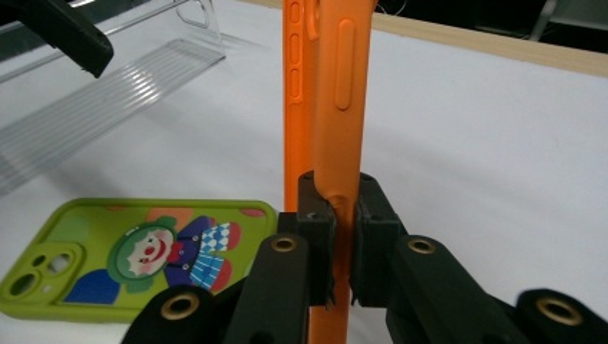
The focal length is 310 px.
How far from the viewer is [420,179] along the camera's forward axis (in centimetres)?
21.6

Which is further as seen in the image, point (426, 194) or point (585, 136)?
point (585, 136)

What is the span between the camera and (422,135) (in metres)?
0.245

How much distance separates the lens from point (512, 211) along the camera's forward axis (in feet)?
0.633

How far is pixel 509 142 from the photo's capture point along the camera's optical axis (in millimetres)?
232

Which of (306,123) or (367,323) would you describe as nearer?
(306,123)

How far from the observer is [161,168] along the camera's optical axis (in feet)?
0.796

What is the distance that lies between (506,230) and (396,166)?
78 millimetres

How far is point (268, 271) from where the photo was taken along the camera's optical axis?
0.061 metres

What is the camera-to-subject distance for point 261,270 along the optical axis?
0.061m

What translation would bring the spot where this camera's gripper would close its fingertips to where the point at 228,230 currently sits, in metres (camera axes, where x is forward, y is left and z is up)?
(0.075, 0.054, -0.028)

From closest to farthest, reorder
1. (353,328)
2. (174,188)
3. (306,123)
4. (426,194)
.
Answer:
(306,123)
(353,328)
(426,194)
(174,188)

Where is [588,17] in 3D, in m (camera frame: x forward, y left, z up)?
(1.195, -1.094, 0.592)

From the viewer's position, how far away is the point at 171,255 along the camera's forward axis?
0.586ft

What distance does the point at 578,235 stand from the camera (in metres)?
0.178

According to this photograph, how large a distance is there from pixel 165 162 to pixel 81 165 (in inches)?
2.80

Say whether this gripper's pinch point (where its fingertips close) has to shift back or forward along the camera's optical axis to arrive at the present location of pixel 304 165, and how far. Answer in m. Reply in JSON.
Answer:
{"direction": "forward", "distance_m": 0.021}

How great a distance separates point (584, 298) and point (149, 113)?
340 mm

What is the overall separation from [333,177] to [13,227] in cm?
24.9

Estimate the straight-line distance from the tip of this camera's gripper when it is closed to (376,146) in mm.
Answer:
139

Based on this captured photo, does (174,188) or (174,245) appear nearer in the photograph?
(174,245)

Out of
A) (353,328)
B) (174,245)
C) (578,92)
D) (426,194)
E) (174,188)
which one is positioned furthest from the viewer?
(578,92)

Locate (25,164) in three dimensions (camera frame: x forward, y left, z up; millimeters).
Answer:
(256, 231, 6)

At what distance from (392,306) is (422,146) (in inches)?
7.27

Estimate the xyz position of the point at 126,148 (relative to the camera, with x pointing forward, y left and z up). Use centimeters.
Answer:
(26.2, 14.9, 2.0)

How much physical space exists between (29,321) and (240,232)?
123 mm

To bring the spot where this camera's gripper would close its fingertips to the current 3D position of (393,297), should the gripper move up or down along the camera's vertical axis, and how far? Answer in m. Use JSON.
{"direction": "down", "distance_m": 0.022}
